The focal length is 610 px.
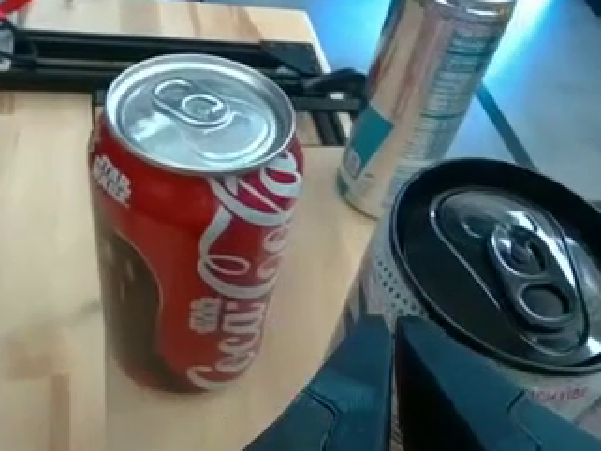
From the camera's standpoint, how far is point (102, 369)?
1.350ft

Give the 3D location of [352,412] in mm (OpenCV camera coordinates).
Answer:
(6, 21, 69)

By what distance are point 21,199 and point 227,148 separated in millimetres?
385

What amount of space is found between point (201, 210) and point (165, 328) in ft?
0.190

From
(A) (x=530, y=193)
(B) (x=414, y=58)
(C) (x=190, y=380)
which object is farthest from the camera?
(B) (x=414, y=58)

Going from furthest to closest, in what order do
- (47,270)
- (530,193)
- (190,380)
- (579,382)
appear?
(47,270)
(190,380)
(530,193)
(579,382)

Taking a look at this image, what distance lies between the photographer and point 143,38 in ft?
2.162

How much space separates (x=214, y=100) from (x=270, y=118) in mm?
18

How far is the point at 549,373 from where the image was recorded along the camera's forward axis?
10.0 centimetres

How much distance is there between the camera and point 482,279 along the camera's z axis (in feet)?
0.372

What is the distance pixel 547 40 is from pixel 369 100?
9.397 feet

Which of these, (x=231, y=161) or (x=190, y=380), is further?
(x=190, y=380)

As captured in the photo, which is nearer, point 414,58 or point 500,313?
point 500,313

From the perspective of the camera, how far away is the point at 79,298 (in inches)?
17.59

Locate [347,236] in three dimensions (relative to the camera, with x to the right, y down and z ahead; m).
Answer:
(0.026, 0.006, 0.328)

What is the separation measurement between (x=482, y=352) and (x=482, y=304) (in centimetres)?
1.1

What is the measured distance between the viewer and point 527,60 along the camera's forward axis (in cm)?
262.0

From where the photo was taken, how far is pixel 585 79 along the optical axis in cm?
259.4

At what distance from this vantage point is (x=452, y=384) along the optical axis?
7.5cm

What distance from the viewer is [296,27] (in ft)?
2.540

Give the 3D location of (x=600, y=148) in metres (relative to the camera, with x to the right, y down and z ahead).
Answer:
(1.143, -0.293, 2.240)

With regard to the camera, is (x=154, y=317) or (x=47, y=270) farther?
(x=47, y=270)

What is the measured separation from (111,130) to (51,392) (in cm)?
28.1
